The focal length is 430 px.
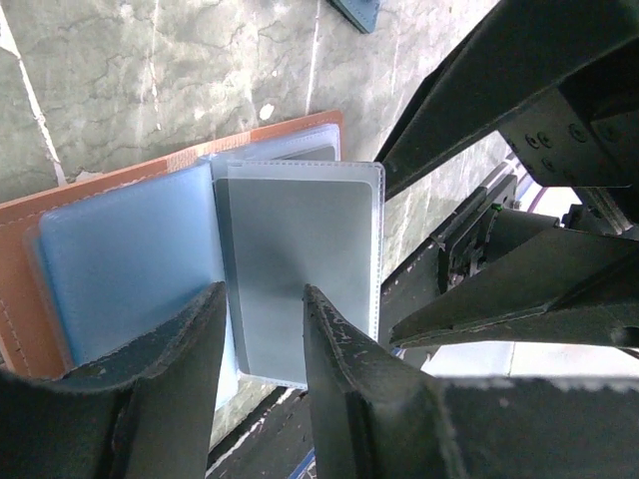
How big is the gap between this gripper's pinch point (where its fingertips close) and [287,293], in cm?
1.1

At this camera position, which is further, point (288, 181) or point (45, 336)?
point (288, 181)

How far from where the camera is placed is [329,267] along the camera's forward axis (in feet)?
0.487

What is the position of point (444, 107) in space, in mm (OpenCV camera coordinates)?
(31, -33, 112)

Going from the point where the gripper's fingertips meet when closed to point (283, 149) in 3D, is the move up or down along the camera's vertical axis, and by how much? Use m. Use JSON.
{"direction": "up", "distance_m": 0.053}

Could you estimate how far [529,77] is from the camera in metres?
0.094

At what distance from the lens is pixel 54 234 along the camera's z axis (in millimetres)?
96

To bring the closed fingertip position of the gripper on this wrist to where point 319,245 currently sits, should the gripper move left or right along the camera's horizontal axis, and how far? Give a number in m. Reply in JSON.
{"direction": "right", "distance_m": 0.019}

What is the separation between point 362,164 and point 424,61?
17.6cm

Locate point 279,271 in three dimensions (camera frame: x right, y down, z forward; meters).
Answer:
(-0.015, 0.012, 0.153)

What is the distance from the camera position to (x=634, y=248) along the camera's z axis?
12.6 cm

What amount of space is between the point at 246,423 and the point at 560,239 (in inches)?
6.16

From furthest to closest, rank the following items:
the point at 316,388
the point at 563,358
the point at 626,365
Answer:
the point at 563,358
the point at 626,365
the point at 316,388

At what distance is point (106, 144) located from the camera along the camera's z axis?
12.0 cm

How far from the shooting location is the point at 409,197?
0.988ft

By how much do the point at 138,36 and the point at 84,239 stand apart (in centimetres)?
6.2

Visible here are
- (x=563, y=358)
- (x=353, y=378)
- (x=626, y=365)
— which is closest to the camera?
(x=353, y=378)

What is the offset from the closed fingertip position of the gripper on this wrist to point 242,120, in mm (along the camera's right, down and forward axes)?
(-10, -64, 14)

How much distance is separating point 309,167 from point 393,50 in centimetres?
14.0

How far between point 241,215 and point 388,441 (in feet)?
0.363

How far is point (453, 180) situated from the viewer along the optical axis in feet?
1.204

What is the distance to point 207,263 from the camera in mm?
142

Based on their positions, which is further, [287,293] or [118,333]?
[287,293]

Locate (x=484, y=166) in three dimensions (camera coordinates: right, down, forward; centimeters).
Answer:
(15.8, -7.1, 43.1)

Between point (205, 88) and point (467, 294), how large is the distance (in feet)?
0.386

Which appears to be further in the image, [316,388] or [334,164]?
[334,164]

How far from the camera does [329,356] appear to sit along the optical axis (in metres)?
0.085
